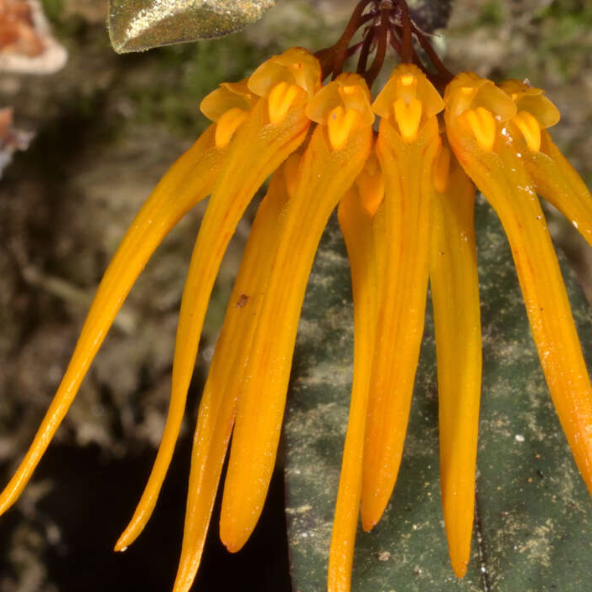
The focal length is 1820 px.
The elongated orange sepal at (220, 225) has a depth from the camera of 97 millimetres.
Of the spot at pixel (303, 15) and the spot at pixel (547, 469), the one farther from the camera is the spot at pixel (303, 15).
The straight-line distance between the elongated orange sepal at (220, 225) and the spot at pixel (219, 3) is 14 millimetres.
